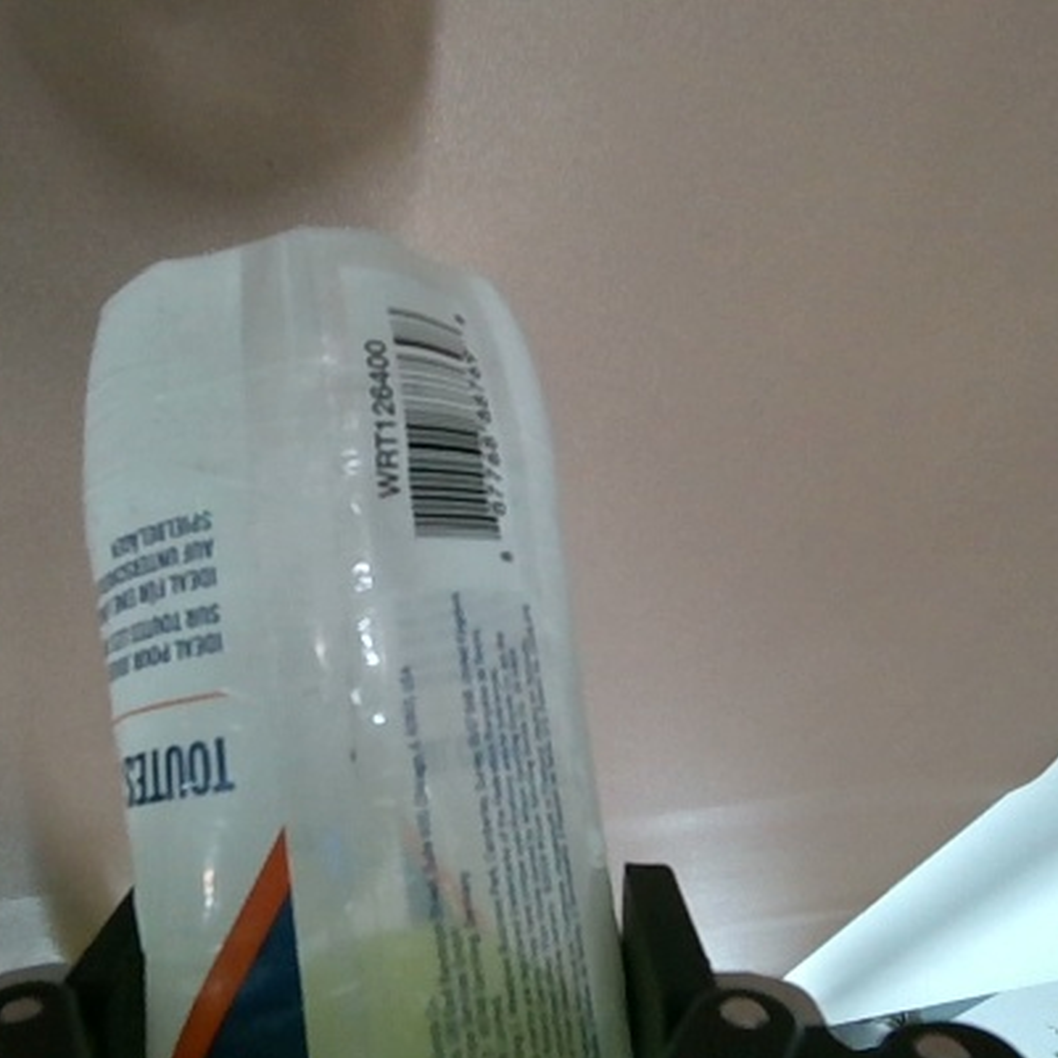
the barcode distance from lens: 13.3 cm
